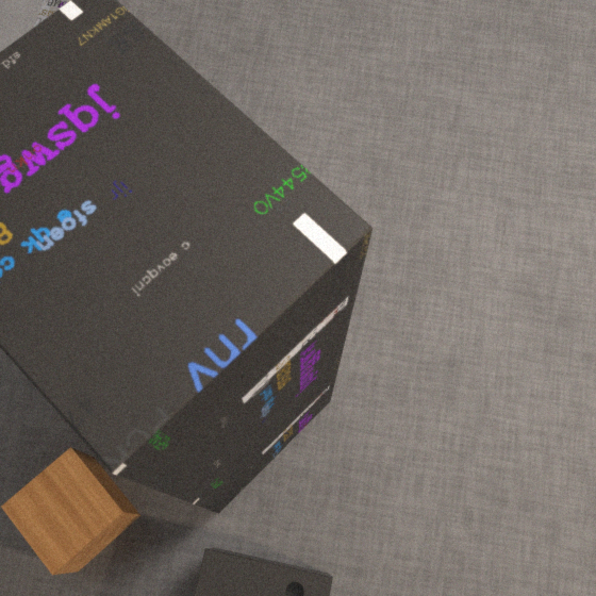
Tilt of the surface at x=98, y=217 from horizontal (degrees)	0 deg
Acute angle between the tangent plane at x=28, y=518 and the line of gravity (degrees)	90 deg
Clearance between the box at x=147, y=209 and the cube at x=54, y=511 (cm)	3.1 centimetres
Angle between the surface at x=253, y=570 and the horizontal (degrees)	0 deg
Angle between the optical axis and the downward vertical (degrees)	19 deg
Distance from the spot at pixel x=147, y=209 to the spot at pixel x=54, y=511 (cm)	24.2 centimetres
